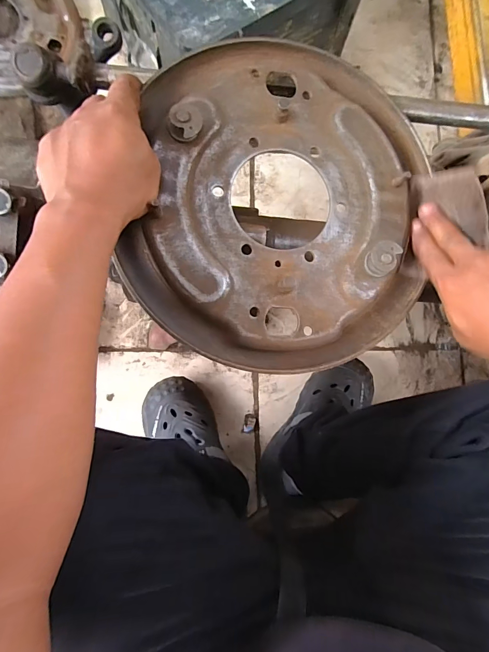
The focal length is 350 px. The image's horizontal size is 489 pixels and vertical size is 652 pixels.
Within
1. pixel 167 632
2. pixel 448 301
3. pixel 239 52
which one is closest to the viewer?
pixel 167 632

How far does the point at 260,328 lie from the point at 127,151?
16.9 centimetres

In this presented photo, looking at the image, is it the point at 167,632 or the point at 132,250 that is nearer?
the point at 167,632

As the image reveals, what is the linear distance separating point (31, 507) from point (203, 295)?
7.26 inches

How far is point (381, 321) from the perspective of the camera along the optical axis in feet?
1.102

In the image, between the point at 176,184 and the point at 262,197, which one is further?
the point at 262,197

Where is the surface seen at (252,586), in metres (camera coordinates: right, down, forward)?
(0.006, 0.203, 0.274)

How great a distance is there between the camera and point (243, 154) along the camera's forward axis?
0.313 meters

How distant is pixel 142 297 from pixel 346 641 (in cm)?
30.5

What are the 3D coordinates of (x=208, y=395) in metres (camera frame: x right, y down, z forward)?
(-0.067, 0.129, 0.651)

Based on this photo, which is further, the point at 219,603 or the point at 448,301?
the point at 448,301

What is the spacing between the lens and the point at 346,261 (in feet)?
1.052

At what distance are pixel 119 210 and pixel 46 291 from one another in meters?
0.078

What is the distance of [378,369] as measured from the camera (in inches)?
26.14

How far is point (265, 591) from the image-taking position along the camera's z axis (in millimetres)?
280

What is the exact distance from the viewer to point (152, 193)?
28.0cm

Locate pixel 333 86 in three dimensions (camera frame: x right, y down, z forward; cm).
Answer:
(8.6, -23.0, 33.8)

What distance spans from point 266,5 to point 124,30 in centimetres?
30.2

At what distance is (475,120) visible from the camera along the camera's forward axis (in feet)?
1.181

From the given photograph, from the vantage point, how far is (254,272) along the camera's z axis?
1.009 ft

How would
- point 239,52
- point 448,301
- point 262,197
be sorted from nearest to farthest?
point 448,301 < point 239,52 < point 262,197

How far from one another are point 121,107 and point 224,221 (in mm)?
111

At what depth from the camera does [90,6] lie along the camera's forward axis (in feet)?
2.258
